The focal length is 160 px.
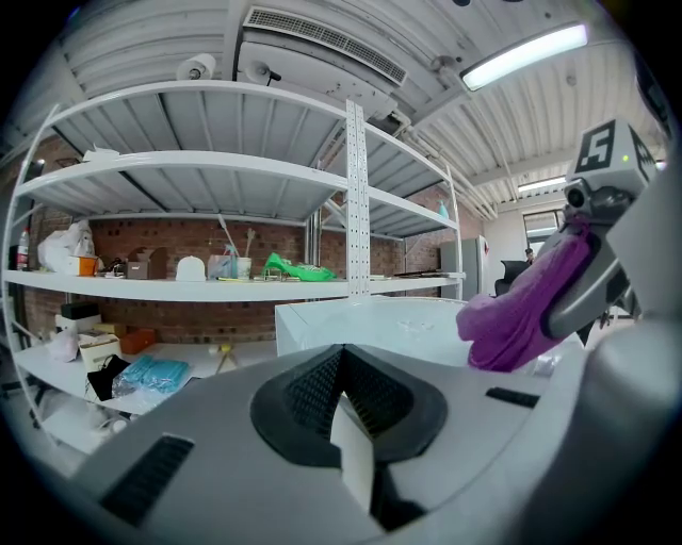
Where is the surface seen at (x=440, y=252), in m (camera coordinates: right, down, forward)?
(1.406, -0.226, 2.050)

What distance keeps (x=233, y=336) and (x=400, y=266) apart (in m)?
1.66

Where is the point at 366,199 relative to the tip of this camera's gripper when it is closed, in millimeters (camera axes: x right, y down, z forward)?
(100, -352, 544)

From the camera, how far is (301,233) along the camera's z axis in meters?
1.17

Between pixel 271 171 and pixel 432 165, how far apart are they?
1.13 metres

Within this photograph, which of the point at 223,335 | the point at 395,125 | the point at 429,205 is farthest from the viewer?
the point at 429,205

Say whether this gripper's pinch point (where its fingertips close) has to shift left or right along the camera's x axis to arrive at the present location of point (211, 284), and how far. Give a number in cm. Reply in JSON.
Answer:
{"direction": "left", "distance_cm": 36.8}

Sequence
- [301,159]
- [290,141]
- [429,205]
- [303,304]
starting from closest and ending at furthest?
[303,304] → [290,141] → [301,159] → [429,205]

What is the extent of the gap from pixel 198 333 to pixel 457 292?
6.239ft

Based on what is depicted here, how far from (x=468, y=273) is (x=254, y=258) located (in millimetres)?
2269

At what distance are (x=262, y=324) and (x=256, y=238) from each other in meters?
0.60

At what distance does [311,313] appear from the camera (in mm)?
287

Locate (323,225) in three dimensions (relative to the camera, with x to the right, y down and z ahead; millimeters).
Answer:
(-132, -332, 1188)

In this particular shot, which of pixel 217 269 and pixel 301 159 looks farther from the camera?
pixel 301 159

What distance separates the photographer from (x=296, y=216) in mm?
1030

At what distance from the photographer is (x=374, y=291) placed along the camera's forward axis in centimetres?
66.5

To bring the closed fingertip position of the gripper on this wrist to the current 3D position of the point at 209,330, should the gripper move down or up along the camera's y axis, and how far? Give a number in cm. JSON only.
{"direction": "down", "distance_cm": 36.2}

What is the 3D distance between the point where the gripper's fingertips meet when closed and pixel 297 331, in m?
0.11

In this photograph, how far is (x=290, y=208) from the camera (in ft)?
2.93

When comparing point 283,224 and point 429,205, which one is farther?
point 429,205

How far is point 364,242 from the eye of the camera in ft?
2.11

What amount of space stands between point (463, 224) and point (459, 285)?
2.51 meters

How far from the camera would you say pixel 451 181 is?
3.652 ft

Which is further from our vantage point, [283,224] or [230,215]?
[283,224]

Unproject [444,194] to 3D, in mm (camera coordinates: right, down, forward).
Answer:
(1828, -1315, 2391)

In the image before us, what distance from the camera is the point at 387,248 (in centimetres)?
162.1

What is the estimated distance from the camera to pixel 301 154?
95.1 cm
